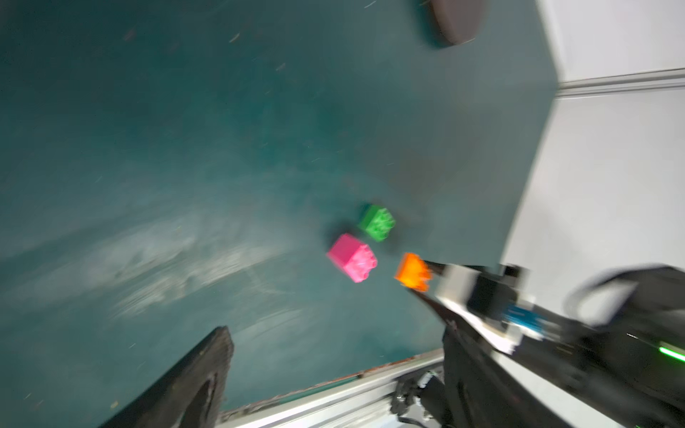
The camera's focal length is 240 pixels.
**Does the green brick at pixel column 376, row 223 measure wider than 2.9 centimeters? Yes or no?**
yes

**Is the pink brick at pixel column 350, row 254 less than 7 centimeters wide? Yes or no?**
yes

